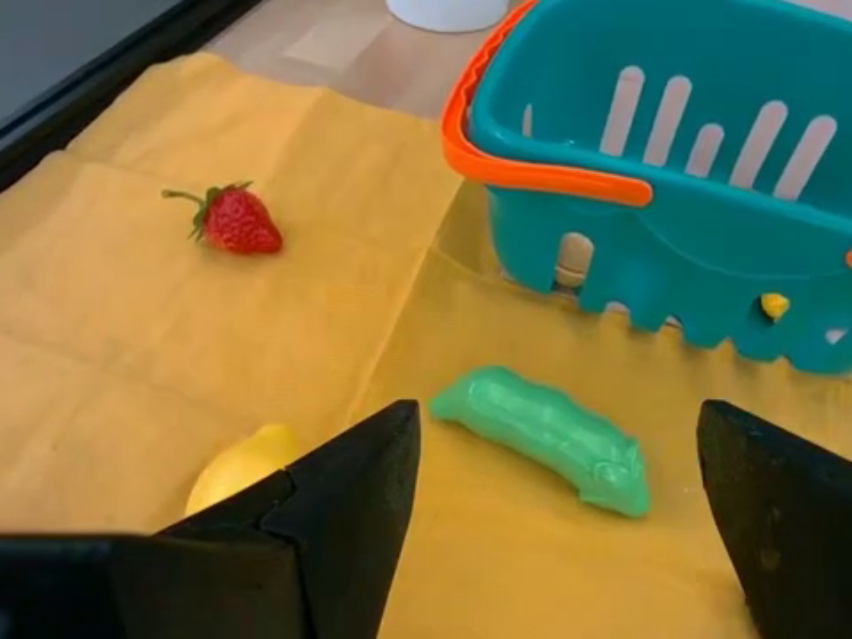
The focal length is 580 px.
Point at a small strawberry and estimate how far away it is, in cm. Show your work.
Pixel: (235, 224)
Edges: (218, 188), (225, 250)
Size in pixels = √((225 - 218)² + (250 - 188)²) = 62 px
Real size ≈ 2.8 cm
Depth = focal length × real size / size in pixels = 580 × 2.8 / 62 = 26.2 cm
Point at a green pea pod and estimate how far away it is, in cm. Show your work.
Pixel: (510, 409)
Edges: (458, 381), (647, 488)
Size in pixels = √((647 - 458)² + (488 - 381)²) = 217 px
Real size ≈ 8.0 cm
Depth = focal length × real size / size in pixels = 580 × 8.0 / 217 = 21.4 cm
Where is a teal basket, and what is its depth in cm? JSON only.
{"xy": [732, 139], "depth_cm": 31.8}
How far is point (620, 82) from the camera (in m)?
0.310
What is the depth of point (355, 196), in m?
0.307
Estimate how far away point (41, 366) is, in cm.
23.1
